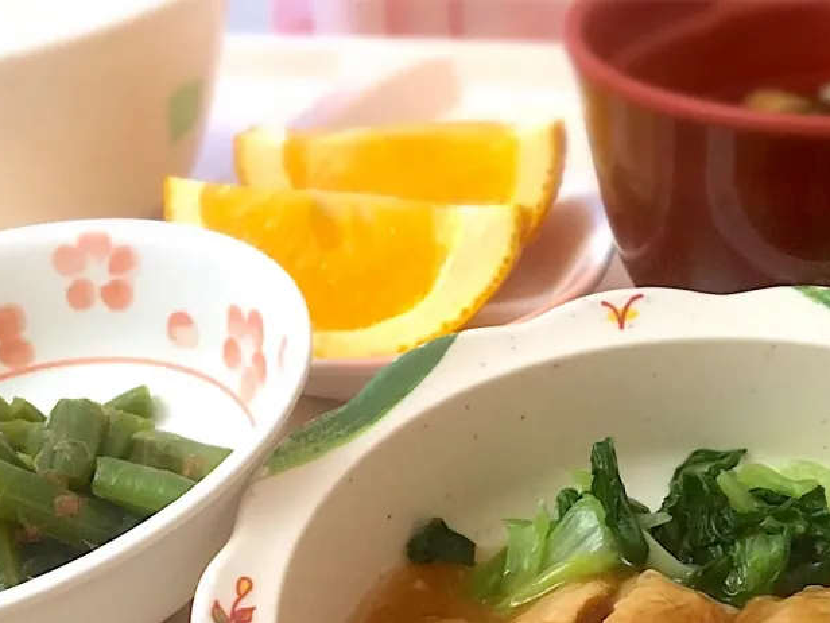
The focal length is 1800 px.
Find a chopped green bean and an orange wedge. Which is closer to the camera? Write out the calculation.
Chopped green bean: pixel (28, 499), depth ≈ 30.4 cm
Orange wedge: pixel (367, 258), depth ≈ 37.2 cm
Compare the depths: 30.4 < 37.2
Answer: chopped green bean
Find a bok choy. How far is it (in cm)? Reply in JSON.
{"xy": [714, 536], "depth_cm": 30.6}
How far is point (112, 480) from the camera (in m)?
0.310
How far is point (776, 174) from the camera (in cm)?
31.0
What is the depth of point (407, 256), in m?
0.370
